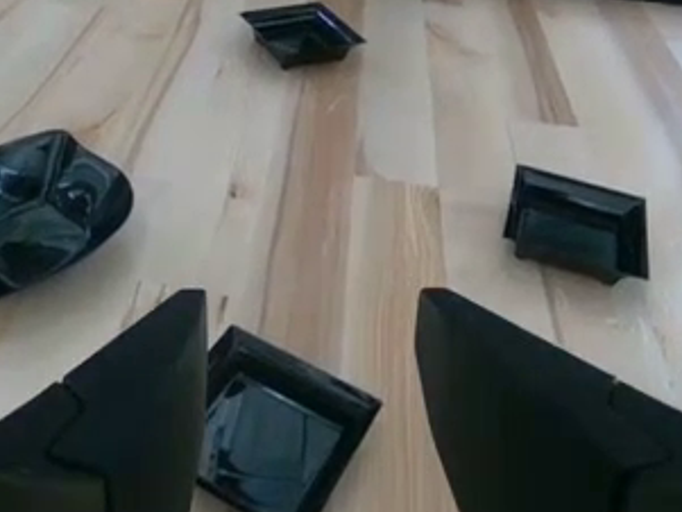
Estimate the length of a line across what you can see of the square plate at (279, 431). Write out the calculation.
Real span ≈ 5.6 cm
Edges: (227, 499), (305, 361)
Apparent span = √((305 - 227)² + (499 - 361)²) = 159 px
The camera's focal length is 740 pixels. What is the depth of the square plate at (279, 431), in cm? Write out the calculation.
Distance = focal length · real span / apparent span = 740 · 5.6 / 159 = 26.1 cm
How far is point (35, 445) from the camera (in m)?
0.062
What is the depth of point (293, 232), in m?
0.343
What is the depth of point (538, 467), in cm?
7.1
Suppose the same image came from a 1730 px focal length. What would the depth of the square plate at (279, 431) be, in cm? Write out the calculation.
Distance = focal length · real span / apparent span = 1730 · 5.6 / 159 = 60.9 cm
